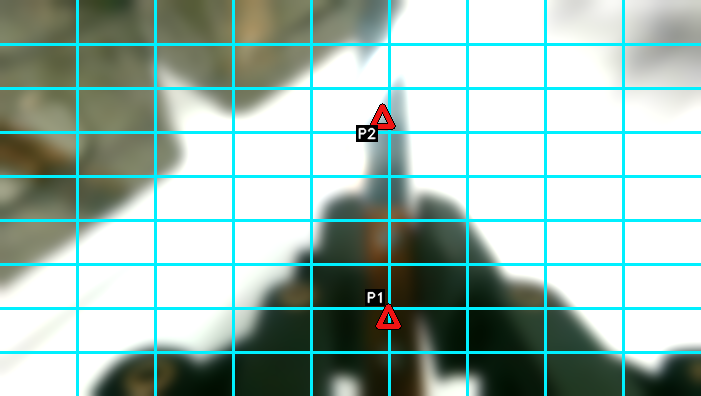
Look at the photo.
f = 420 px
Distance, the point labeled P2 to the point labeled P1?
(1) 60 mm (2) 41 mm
(1)
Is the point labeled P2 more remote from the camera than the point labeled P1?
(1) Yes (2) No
(1)
